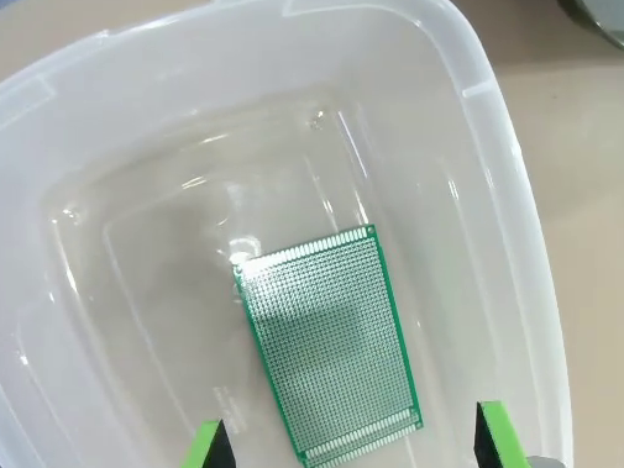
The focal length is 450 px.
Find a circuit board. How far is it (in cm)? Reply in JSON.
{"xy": [330, 347], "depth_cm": 25.2}
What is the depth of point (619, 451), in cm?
37.3
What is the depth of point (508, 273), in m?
0.18
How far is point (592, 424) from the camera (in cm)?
34.7
